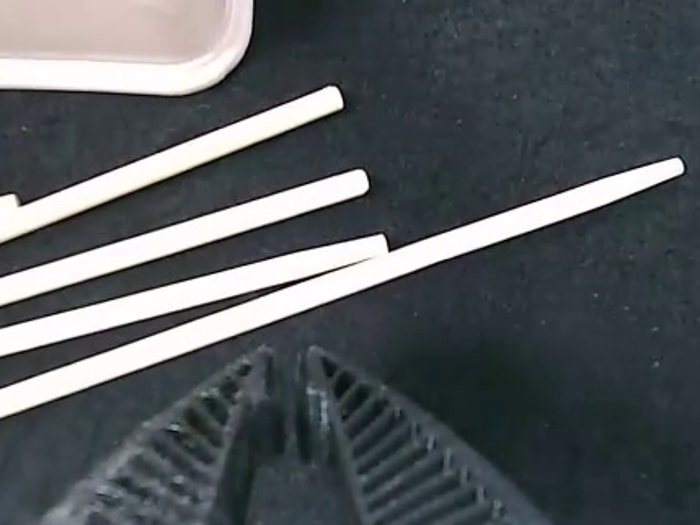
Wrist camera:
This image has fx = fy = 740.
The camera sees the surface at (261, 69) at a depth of 7.0 inches.
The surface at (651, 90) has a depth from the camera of 6.9 inches.
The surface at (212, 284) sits 6.4 inches from the camera.
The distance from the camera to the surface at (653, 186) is 6.7 inches.
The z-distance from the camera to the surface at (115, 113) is 6.9 inches.
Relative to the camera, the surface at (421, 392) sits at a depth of 6.2 inches.
